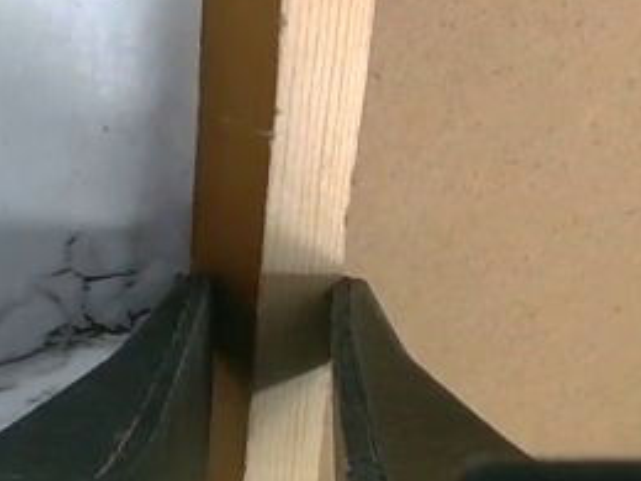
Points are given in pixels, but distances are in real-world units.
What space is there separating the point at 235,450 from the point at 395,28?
70mm

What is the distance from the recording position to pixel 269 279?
13.8 cm

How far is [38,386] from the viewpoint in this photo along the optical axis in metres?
0.147

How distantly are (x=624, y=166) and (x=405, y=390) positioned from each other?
120mm

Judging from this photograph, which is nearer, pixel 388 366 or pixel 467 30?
pixel 388 366

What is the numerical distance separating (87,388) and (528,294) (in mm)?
121

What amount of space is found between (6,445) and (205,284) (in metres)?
0.057

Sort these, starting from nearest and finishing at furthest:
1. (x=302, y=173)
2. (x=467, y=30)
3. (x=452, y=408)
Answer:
(x=452, y=408) < (x=302, y=173) < (x=467, y=30)

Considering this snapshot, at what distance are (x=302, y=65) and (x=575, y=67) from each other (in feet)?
0.240

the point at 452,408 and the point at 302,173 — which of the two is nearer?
the point at 452,408

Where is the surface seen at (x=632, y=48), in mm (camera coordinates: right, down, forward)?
(60, -37, 184)

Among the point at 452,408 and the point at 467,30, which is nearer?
the point at 452,408

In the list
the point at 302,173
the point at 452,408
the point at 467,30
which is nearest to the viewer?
the point at 452,408

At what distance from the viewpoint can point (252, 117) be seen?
0.425ft

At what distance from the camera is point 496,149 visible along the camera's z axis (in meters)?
0.174

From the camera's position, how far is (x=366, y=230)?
0.164 meters

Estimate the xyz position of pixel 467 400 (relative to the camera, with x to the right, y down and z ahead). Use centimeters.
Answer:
(3.1, 3.3, 20.5)

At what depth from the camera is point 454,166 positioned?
0.170 metres

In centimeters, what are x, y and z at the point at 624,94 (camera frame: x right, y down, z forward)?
(6.0, -2.9, 19.0)

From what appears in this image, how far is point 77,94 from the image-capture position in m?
0.129

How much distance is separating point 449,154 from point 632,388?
0.111 metres

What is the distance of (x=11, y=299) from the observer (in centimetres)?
13.7

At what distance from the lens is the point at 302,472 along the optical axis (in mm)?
162
